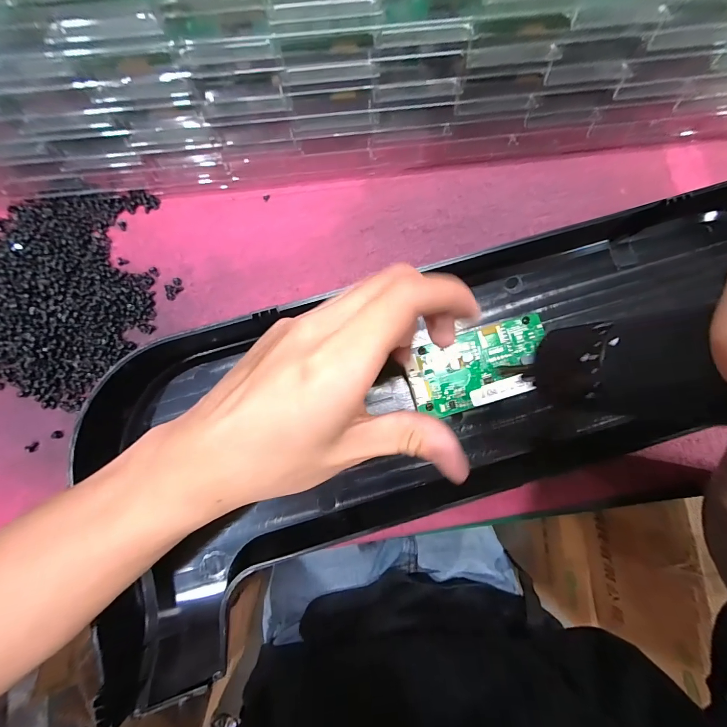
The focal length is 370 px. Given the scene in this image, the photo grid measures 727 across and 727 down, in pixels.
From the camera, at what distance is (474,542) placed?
401 millimetres

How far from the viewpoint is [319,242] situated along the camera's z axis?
0.881 ft

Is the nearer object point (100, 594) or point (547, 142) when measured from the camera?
point (100, 594)

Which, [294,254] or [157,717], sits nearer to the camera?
[294,254]

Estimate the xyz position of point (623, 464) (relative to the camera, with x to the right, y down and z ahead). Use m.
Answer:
(0.147, 0.057, 0.211)

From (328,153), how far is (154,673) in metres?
0.335

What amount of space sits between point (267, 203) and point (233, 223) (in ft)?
0.094

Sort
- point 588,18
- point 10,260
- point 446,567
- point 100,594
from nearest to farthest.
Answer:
point 100,594, point 588,18, point 10,260, point 446,567

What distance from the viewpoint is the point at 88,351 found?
24.9cm

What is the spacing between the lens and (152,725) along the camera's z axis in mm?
694

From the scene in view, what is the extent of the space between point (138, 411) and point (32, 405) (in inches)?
3.12

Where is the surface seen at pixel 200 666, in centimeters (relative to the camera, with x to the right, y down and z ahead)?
(-9.2, 16.9, 20.9)

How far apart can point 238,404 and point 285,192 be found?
186mm

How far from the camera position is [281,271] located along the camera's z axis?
265mm

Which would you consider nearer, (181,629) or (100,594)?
(100,594)

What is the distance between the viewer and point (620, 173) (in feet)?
0.904

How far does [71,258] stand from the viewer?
25.5cm

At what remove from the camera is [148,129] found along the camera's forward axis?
0.226 metres

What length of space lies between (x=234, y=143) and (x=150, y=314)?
5.00 inches

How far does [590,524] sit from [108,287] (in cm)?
80.3

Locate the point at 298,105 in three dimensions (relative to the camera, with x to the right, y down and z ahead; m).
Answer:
(-0.041, -0.164, 0.237)

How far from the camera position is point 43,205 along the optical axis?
266mm

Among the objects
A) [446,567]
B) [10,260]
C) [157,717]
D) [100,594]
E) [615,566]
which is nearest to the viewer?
[100,594]
